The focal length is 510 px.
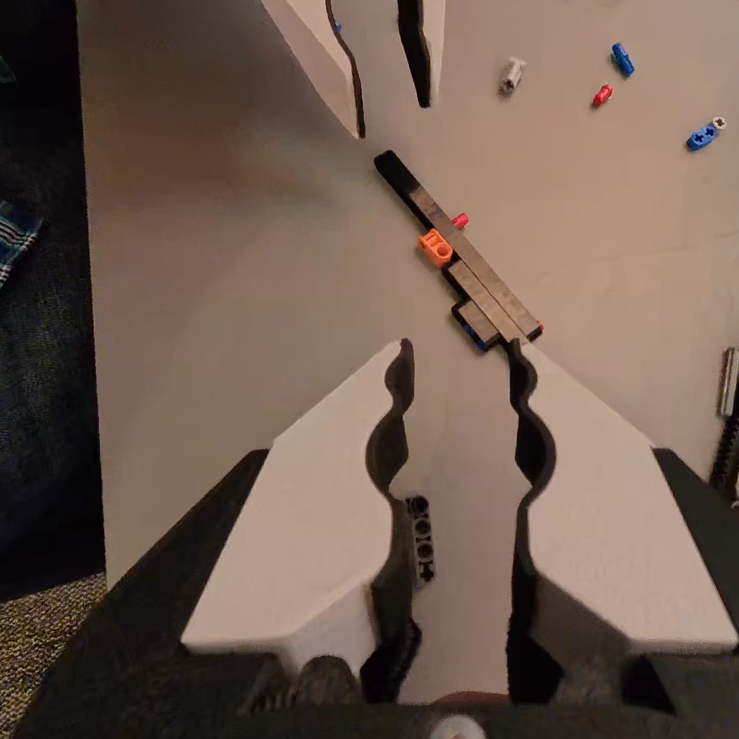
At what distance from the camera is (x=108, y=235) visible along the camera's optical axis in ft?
0.731

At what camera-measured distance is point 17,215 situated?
251 millimetres

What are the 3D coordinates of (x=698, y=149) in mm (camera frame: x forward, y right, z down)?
(232, 165, -109)

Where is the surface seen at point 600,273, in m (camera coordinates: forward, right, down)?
(0.214, 0.105, -0.042)

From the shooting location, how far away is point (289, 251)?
0.722ft

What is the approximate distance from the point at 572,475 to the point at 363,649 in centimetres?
4.3

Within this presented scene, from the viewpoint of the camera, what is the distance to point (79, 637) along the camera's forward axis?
6.9 centimetres

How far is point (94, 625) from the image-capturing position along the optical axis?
0.070 m

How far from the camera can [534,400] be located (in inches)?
4.00

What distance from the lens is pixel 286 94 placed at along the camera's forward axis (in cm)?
24.2

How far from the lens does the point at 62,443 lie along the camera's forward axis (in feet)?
0.806

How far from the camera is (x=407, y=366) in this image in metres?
0.123

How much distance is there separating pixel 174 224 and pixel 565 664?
211 millimetres

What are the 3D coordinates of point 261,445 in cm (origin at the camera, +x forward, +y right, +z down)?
(19.7, -3.6, 2.9)
